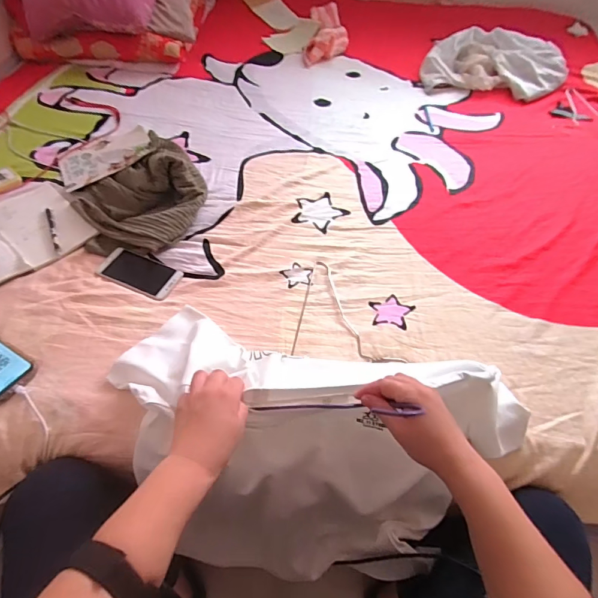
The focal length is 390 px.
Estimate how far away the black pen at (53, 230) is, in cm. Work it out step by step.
Edges: (47, 208), (58, 252)
Physical span parallel to the image plane ≈ 9.1 cm
Apparent span = √((58 − 47)² + (252 − 208)²) = 45 px
Depth = focal length × physical span / apparent span = 390 × 9.1 / 45 = 78.9 cm
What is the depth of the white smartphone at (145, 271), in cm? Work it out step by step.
Edges: (106, 258), (174, 288)
Physical span parallel to the image plane ≈ 14.0 cm
Apparent span = √((174 − 106)² + (288 − 258)²) = 74 px
Depth = focal length × physical span / apparent span = 390 × 14.0 / 74 = 73.8 cm
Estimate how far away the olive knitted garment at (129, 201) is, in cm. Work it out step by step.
Edges: (86, 247), (194, 164)
Physical span parallel to the image plane ≈ 28.4 cm
Apparent span = √((194 − 86)² + (247 − 164)²) = 136 px
Depth = focal length × physical span / apparent span = 390 × 28.4 / 136 = 81.4 cm
